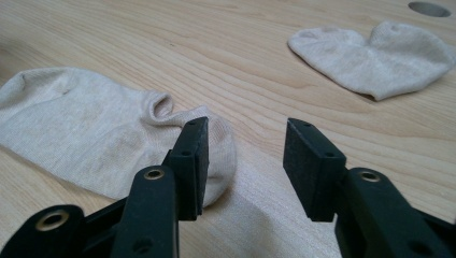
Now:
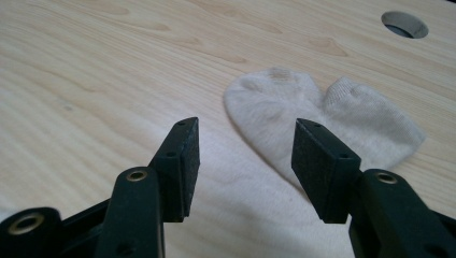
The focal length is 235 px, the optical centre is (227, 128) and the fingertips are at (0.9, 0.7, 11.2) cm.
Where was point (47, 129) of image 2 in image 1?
[160, 55]
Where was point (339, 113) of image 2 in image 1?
[383, 44]
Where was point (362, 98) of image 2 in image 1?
[402, 31]
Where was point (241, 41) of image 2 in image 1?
[295, 14]
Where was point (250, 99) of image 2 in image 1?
[309, 41]
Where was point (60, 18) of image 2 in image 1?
[157, 1]
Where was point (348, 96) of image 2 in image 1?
[390, 31]
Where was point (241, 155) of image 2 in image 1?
[305, 74]
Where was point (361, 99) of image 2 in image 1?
[401, 31]
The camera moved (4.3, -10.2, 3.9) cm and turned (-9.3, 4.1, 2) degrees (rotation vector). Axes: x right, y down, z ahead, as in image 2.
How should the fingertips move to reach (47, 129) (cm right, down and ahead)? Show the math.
In image 1: (160, 55)
Lens distortion: small
With the camera's turn undone = (160, 55) rotated by (9.3, -4.1, -2) degrees = (133, 11)
Shift in y = 11 - 129 = -118 px
Pixels from centre = 11 - 128 = -117 px
Depth = (focal length × move down - pixels from centre × move ahead) / shift = (235 × (-10.2) - (-117) × 3.9) / (-118) = (-2397 - (-456.3)) / (-118) = -1940.7 / (-118) = 16.4 cm
Right of the camera = (x - centre x) × depth / focal length = (47 - 227) × 16.4 / 235 = -12.6 cm
Down from the camera = (y - centre y) × depth / focal length = (129 - 128) × 16.4 / 235 = 0.1 cm
From the fingertips = (right, down, depth) - fingertips = (-12.6, 0.1, 16.4) - (0.9, 0.7, 11.2) = (-13.5, -0.6, 5.2) cm
Between the fingers? no
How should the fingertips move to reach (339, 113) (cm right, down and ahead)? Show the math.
In image 1: (383, 44)
Lens distortion: small
With the camera's turn undone = (383, 44) rotated by (9.3, -4.1, -2) degrees = (367, -3)
Shift in y = -3 - 113 = -116 px
Pixels from centre = -3 - 128 = -131 px
Depth = (focal length × move down - pixels from centre × move ahead) / shift = (235 × (-10.2) - (-131) × 3.9) / (-116) = (-2397 - (-510.9)) / (-116) = -1886.1 / (-116) = 16.3 cm
Right of the camera = (x - centre x) × depth / focal length = (339 - 227) × 16.3 / 235 = 7.8 cm
Down from the camera = (y - centre y) × depth / focal length = (113 - 128) × 16.3 / 235 = -1.0 cm
From the fingertips = (right, down, depth) - fingertips = (7.8, -1.0, 16.3) - (0.9, 0.7, 11.2) = (6.9, -1.7, 5.1) cm
Between the fingers? no
